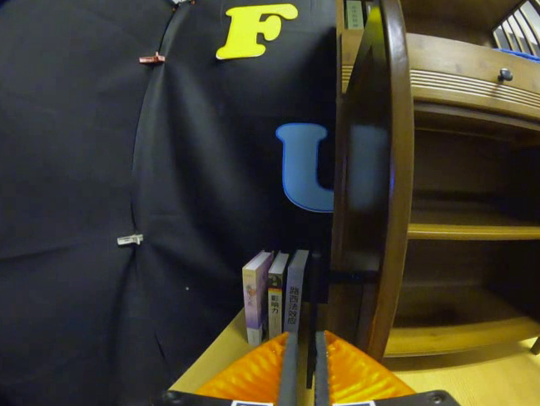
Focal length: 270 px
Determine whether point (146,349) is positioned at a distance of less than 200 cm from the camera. yes
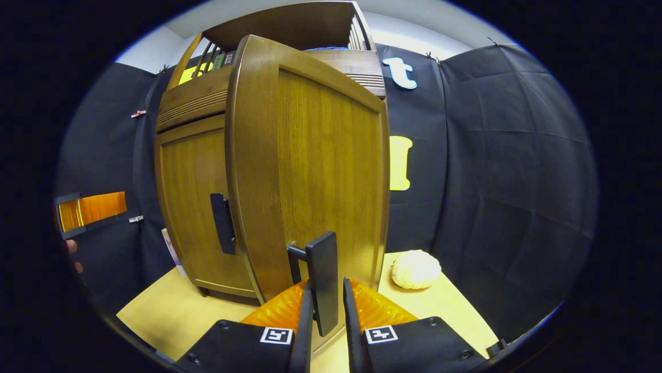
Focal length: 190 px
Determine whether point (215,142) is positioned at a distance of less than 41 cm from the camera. yes
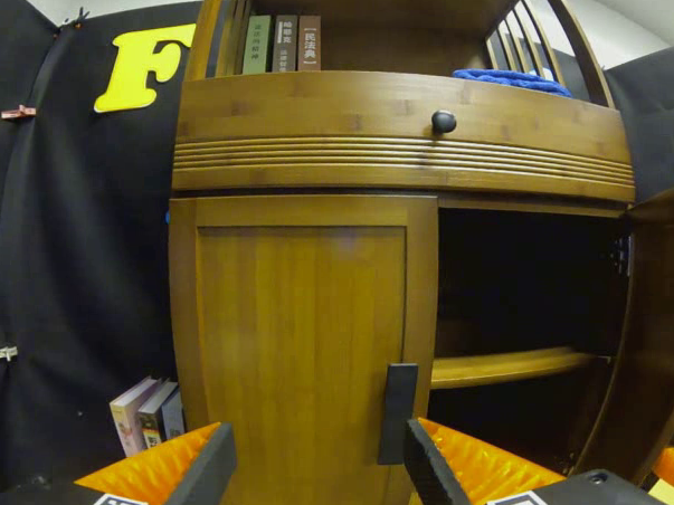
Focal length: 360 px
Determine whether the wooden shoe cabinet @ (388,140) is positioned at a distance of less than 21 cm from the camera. no
